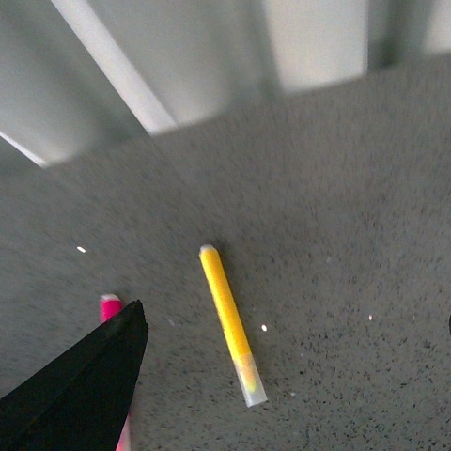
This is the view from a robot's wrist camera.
(1) The pink pen seen at (110,304) - right of the hand or not? Yes or no?
Solution: No.
